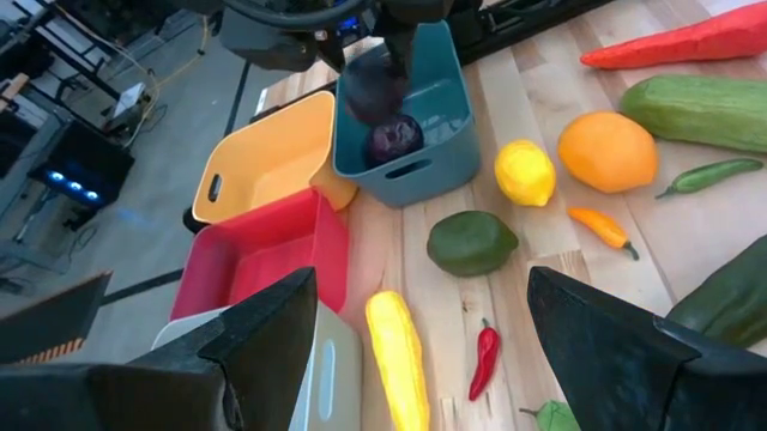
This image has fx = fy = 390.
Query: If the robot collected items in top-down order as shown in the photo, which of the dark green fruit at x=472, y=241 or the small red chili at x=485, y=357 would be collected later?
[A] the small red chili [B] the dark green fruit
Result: [A] the small red chili
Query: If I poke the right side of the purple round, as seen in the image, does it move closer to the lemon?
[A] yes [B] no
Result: [B] no
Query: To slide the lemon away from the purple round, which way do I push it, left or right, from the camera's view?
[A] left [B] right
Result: [B] right
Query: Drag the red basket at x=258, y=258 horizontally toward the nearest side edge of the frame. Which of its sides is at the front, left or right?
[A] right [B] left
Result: [B] left
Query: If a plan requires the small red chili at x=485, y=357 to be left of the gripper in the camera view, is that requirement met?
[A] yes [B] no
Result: [B] no
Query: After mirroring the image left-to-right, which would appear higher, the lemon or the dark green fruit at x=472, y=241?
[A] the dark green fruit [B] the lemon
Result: [B] the lemon
